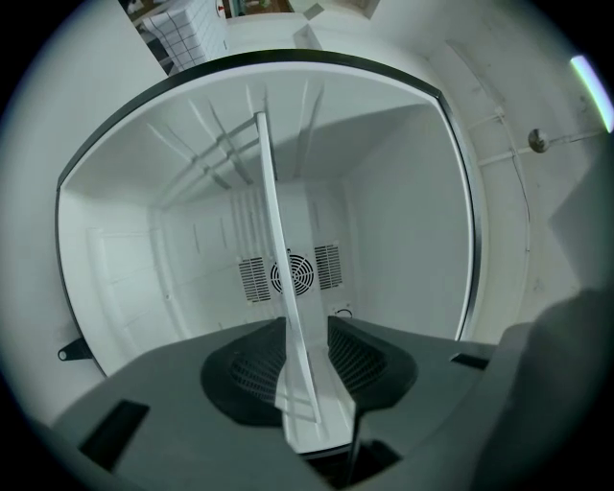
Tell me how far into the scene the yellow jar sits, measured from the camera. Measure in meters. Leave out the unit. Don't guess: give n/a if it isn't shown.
n/a
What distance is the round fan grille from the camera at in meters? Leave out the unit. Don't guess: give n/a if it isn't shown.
0.275
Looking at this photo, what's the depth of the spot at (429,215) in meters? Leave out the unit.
0.121
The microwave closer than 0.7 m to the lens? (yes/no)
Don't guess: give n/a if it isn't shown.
n/a
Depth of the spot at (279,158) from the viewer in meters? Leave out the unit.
0.167
